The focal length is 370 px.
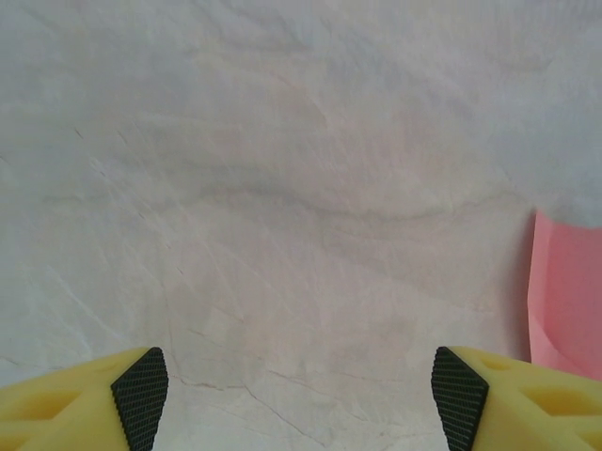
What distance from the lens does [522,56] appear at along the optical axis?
33.3 centimetres

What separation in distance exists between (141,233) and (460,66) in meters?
0.28

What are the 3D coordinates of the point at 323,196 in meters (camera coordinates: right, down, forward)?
(0.018, -0.020, 0.248)

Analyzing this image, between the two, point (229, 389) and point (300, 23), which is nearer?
point (229, 389)

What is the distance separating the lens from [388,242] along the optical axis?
0.26 meters

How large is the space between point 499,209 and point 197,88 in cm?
24.2

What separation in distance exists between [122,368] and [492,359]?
3.11 inches

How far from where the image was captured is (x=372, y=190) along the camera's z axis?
0.854ft

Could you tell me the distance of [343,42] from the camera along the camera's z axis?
27.9 cm

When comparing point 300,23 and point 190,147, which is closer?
point 190,147

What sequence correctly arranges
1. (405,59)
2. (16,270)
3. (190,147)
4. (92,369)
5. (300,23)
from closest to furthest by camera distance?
(92,369) → (16,270) → (190,147) → (300,23) → (405,59)

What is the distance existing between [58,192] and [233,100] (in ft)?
0.39

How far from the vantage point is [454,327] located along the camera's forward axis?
0.26 m

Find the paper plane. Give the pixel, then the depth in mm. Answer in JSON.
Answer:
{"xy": [564, 291], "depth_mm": 283}

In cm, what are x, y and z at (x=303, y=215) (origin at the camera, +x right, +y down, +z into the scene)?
(0.5, -0.7, 24.2)

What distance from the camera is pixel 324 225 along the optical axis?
0.802ft

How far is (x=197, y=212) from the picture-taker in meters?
0.22

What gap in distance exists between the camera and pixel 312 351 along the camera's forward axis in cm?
22.6
